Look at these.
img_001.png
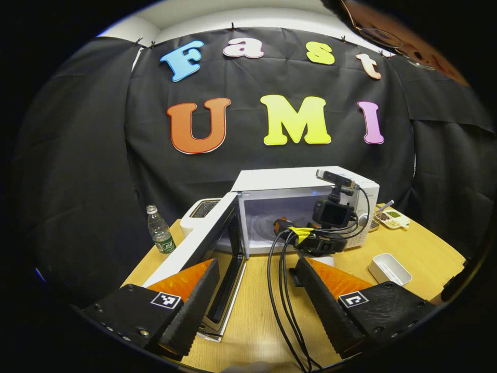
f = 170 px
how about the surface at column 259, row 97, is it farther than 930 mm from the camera no
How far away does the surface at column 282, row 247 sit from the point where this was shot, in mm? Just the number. 444
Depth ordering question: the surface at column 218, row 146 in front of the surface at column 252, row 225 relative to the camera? no
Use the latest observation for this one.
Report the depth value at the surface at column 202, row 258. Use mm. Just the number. 185
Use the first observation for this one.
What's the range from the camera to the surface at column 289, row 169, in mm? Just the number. 588
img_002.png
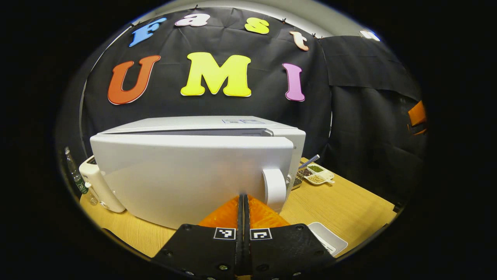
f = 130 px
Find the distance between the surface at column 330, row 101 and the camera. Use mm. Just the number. 773
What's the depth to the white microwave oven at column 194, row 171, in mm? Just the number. 115
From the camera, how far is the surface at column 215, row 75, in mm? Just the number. 503
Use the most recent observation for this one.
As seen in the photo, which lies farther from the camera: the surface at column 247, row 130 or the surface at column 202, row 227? surface at column 247, row 130
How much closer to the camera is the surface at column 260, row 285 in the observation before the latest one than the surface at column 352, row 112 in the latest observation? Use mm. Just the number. 294
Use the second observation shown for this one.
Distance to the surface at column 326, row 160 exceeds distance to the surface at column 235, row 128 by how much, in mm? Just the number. 703
